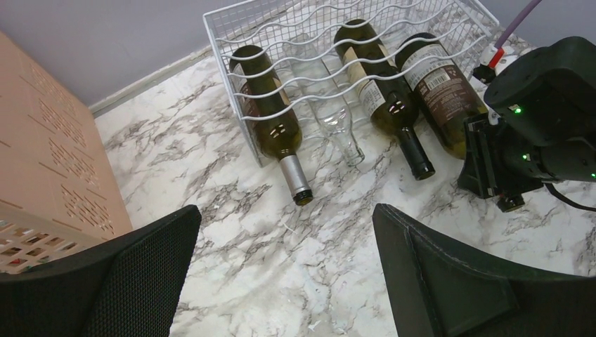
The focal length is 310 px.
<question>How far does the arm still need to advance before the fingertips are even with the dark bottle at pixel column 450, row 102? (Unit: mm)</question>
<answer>252 mm</answer>
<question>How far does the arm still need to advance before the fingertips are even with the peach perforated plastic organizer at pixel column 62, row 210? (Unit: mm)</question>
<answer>101 mm</answer>
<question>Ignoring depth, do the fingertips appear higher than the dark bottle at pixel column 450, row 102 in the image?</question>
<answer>no</answer>
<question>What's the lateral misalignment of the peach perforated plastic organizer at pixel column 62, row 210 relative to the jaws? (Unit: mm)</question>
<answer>253 mm left</answer>
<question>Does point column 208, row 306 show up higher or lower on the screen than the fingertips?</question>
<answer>lower</answer>
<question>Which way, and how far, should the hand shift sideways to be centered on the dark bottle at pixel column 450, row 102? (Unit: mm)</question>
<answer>211 mm right</answer>
